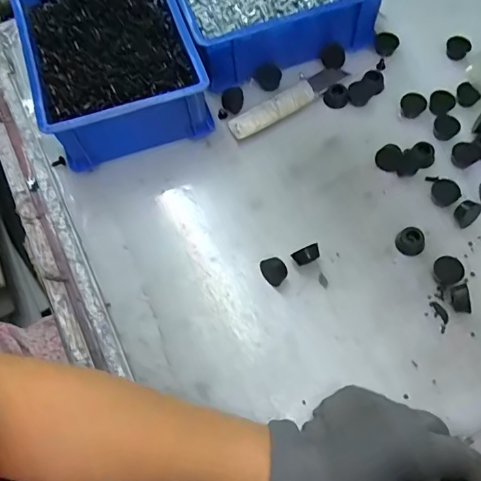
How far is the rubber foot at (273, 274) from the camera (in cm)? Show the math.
Edge pixels: (262, 260), (279, 285)
Real size across the line of sight ≈ 2.6 cm
Size in pixels = √((279 − 262)² + (285 − 260)²) = 30 px
Focal length ≈ 470 px
Depth = focal length × real size / size in pixels = 470 × 2.6 / 30 = 40.7 cm
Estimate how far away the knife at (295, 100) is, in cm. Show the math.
Edge pixels: (232, 133), (344, 70)
Real size across the line of sight ≈ 12.8 cm
Size in pixels = √((344 − 232)² + (133 − 70)²) = 129 px
Depth = focal length × real size / size in pixels = 470 × 12.8 / 129 = 46.6 cm
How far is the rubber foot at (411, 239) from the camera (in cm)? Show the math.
Edge pixels: (394, 241), (425, 241)
Real size across the line of sight ≈ 2.6 cm
Size in pixels = 425 − 394 = 31 px
Depth = focal length × real size / size in pixels = 470 × 2.6 / 31 = 39.4 cm
